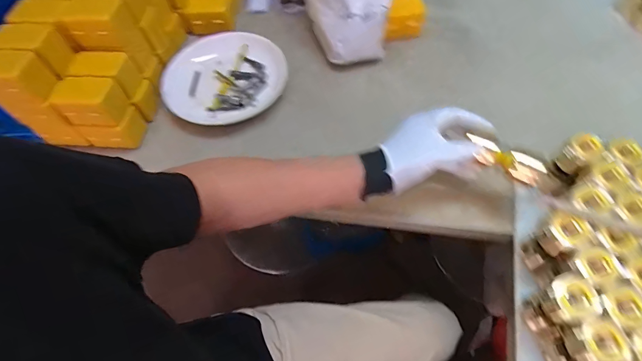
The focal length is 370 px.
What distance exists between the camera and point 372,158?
457mm

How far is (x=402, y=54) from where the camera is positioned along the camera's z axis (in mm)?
642

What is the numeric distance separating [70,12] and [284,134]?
345 mm

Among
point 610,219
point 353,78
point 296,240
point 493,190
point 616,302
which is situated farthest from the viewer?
point 296,240

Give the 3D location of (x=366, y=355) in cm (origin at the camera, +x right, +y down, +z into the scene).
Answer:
(7.1, 26.9, 57.4)

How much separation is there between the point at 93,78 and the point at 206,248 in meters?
0.657

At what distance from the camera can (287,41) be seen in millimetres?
703

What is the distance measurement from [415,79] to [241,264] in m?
0.795

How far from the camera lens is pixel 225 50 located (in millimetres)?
650

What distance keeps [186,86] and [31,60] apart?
0.684ft

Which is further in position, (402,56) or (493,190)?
(402,56)

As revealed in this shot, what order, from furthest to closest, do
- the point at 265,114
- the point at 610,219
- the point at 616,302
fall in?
the point at 265,114
the point at 610,219
the point at 616,302

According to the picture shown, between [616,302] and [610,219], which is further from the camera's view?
[610,219]

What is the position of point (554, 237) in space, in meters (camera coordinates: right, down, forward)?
(0.254, 0.063, 0.405)

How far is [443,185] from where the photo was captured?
0.506 metres

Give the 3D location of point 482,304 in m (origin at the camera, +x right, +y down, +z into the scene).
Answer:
(0.474, 0.365, 1.092)

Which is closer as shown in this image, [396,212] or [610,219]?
[610,219]

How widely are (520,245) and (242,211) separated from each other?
1.136 feet

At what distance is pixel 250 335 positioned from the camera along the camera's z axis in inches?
21.19

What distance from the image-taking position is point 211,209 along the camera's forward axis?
0.436 meters

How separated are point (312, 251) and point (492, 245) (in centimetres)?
54.8

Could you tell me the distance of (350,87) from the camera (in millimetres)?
635

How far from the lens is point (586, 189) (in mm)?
410
